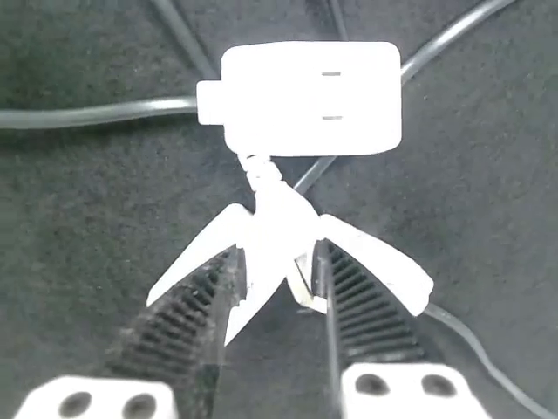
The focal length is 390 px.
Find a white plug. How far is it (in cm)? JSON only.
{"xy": [288, 99], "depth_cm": 10.8}
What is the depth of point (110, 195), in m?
0.133
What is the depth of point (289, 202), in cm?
12.4
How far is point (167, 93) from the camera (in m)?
0.124
